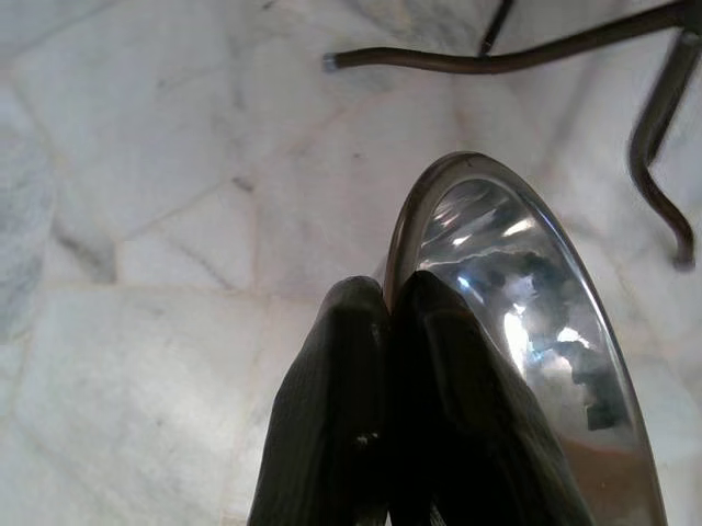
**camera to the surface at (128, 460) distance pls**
65cm.

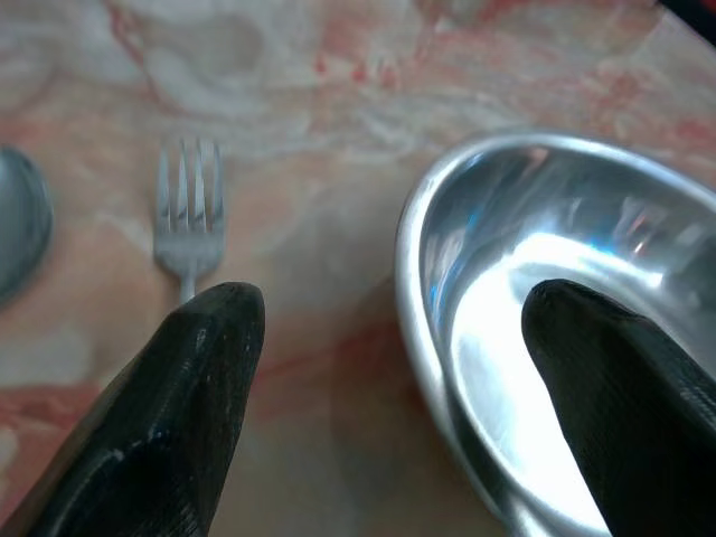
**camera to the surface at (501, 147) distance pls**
16cm.

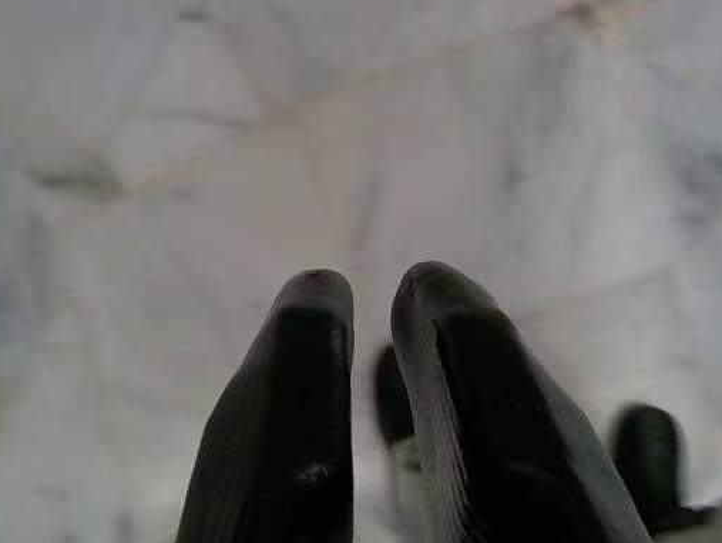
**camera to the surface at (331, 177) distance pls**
72cm.

